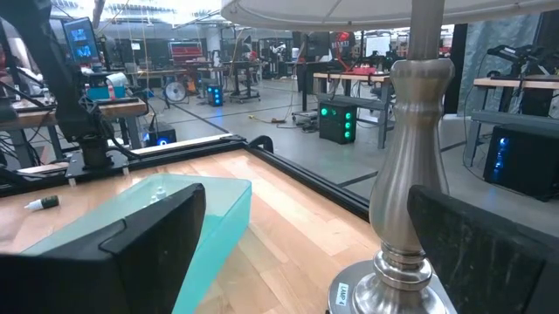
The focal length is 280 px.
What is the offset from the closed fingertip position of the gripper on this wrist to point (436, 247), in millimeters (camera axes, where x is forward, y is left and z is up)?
(-21, -39, -10)

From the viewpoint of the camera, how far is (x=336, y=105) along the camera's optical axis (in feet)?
12.343

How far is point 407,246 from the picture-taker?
0.707 ft

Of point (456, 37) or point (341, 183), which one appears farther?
point (456, 37)

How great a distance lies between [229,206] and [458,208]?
1.360 ft

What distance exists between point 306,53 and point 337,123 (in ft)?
4.658

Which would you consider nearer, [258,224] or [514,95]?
[258,224]

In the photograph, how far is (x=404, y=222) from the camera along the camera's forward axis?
20.8 cm

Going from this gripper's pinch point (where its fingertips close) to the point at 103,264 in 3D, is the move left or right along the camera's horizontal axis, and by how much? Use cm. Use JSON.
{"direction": "left", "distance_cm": 4.6}

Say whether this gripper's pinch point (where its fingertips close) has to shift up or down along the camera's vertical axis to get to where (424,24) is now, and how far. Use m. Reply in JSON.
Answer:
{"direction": "up", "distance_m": 0.104}

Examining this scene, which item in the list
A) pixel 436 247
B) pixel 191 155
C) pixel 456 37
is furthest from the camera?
pixel 456 37

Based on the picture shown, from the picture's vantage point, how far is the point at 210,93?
5.376 meters

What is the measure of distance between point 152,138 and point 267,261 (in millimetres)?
2945

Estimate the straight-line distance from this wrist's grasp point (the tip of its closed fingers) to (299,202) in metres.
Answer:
0.416

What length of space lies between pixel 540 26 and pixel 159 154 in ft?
13.227

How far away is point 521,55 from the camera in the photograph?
2681mm

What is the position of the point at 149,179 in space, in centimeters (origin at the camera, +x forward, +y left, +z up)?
(47.5, 21.9, -3.6)

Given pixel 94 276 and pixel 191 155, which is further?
pixel 191 155

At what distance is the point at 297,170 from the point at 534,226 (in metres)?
2.262

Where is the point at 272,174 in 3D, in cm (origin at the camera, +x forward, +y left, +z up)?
(65.7, 1.6, -3.7)

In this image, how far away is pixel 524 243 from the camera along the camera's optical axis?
6.1 centimetres

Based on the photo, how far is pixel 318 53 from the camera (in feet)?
14.748

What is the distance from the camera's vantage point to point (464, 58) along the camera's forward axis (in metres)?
3.685

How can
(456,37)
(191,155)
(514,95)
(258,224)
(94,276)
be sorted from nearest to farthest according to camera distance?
(94,276), (258,224), (191,155), (514,95), (456,37)

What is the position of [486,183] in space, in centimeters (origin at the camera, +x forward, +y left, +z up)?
(264.6, -194.7, -24.1)

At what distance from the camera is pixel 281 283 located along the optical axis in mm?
336

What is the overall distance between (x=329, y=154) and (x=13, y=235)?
315.3 centimetres
